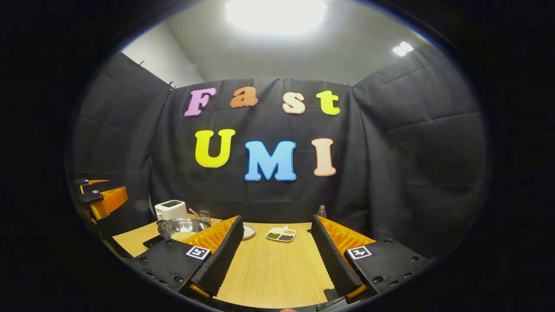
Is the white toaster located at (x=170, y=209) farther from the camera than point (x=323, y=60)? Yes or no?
no
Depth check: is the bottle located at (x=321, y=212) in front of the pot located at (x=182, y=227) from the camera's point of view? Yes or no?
no
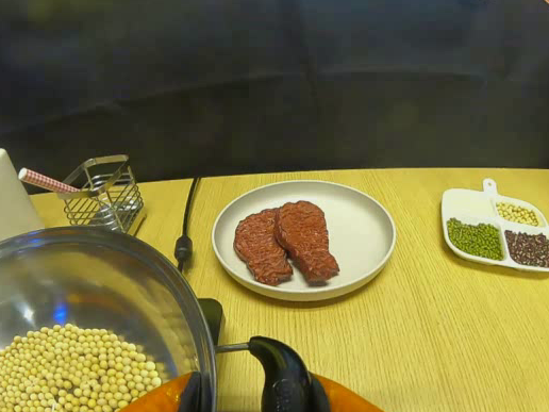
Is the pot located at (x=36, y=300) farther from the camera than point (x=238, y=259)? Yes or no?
no
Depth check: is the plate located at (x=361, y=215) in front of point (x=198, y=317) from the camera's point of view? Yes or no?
no
